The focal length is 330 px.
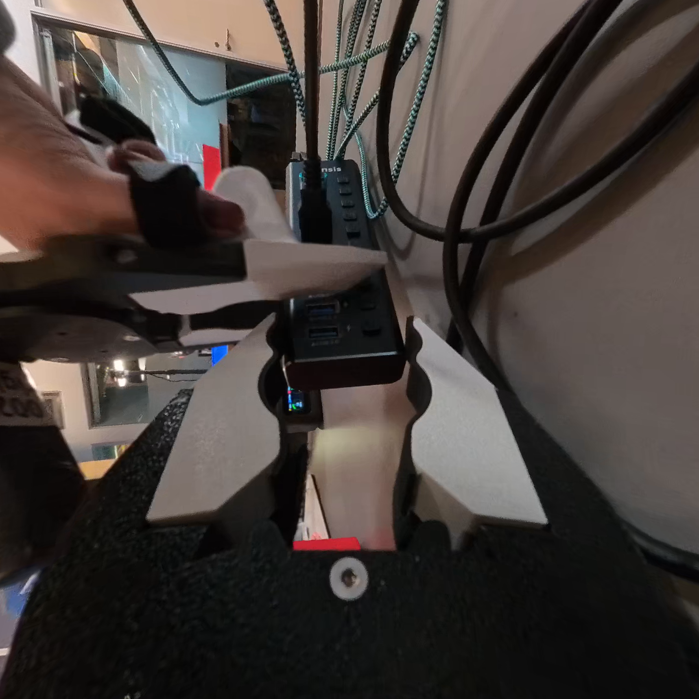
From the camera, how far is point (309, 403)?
0.357m

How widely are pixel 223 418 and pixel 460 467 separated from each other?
5.7 cm

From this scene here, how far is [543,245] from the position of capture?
93 millimetres

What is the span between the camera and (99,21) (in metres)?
2.819

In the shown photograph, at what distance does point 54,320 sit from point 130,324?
0.024 metres

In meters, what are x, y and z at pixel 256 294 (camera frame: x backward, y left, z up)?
(-0.130, 0.037, 0.022)

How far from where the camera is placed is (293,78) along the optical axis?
0.175m

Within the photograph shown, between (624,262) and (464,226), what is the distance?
0.061 m

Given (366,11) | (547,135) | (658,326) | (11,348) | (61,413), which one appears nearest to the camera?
(658,326)

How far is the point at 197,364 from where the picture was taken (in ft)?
12.144

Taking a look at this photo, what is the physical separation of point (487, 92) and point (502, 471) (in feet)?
0.406

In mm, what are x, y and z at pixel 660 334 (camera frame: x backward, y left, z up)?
(-68, -63, 3)

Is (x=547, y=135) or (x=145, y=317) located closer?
(x=547, y=135)

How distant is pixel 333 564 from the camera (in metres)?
0.051

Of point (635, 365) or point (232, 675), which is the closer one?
point (232, 675)

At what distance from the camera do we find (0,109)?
0.340 feet

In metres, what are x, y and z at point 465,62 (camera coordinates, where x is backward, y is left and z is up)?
(-0.125, -0.044, 0.108)

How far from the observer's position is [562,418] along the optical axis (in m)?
0.088

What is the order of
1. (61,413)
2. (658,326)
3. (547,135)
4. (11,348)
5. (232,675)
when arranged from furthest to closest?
(61,413) > (11,348) > (547,135) > (658,326) > (232,675)

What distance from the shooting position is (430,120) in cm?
14.9

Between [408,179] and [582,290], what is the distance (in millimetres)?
115

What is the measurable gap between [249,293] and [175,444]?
0.227 ft
